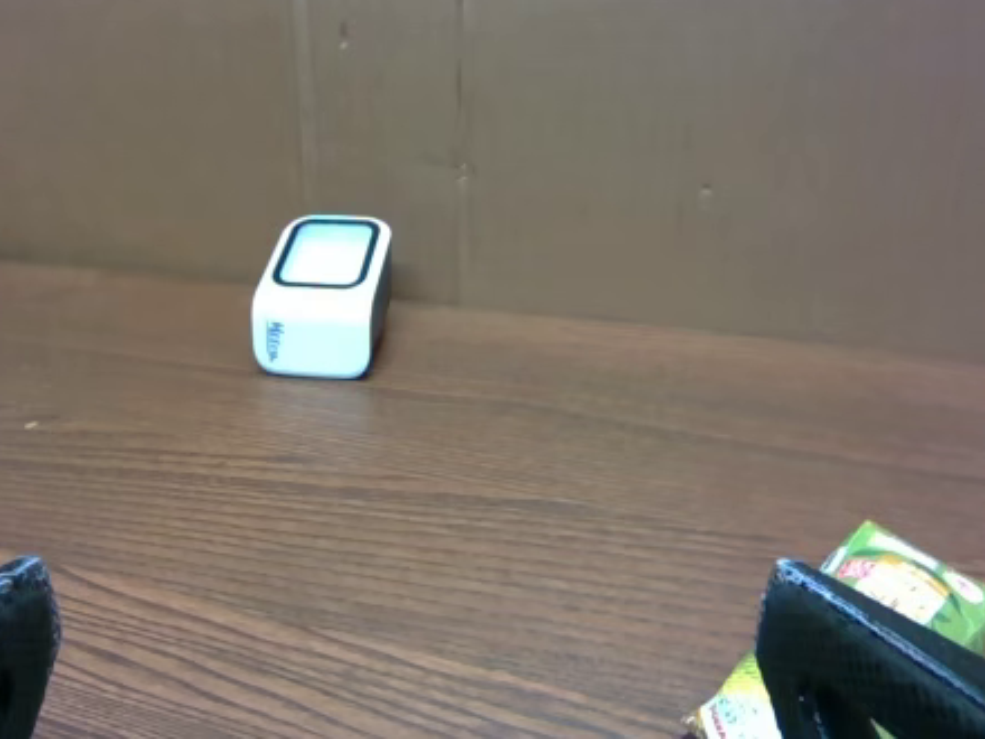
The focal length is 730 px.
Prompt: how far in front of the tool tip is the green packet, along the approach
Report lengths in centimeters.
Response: about 14.7 centimeters

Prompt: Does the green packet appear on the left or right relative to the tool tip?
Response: right

